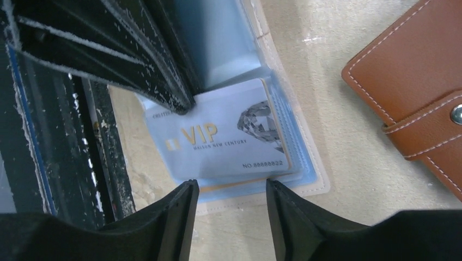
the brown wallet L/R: Right
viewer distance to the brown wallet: 11.5 cm
